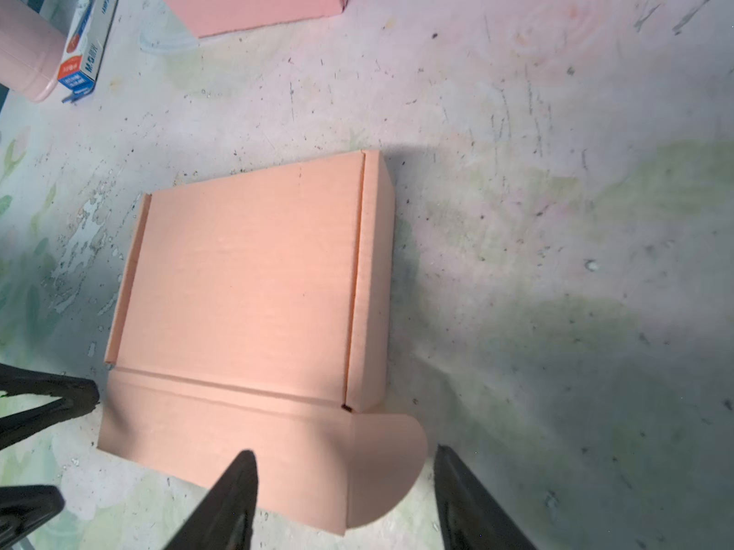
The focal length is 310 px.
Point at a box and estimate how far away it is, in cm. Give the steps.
Pixel: (249, 335)
Opposite edges: (227, 177), (270, 510)
Apparent size = sqrt((270 - 227)**2 + (510 - 177)**2) = 336 px
Real size ~ 14.7 cm
Distance = focal length * real size / apparent size = 310 * 14.7 / 336 = 13.6 cm
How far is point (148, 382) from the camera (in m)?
0.16
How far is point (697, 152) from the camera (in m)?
0.12
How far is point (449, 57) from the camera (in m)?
0.17
